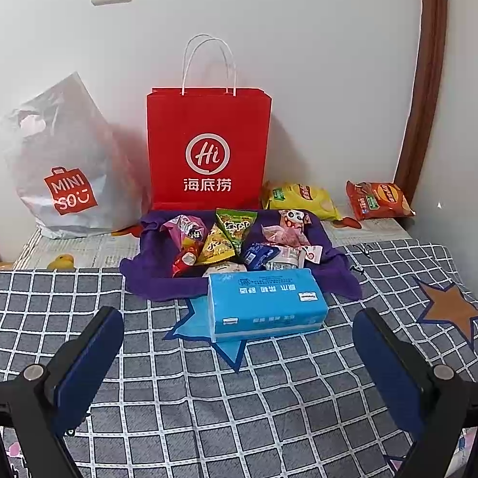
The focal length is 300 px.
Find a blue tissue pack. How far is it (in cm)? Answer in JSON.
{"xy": [249, 305], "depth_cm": 37.3}
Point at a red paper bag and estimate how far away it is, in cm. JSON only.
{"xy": [207, 135], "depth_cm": 53.4}
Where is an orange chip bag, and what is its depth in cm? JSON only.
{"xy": [372, 200], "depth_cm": 70.9}
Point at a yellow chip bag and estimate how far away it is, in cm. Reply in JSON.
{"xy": [217, 249], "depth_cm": 46.5}
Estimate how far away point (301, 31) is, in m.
0.554
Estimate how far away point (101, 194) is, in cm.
51.0
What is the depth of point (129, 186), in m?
0.561
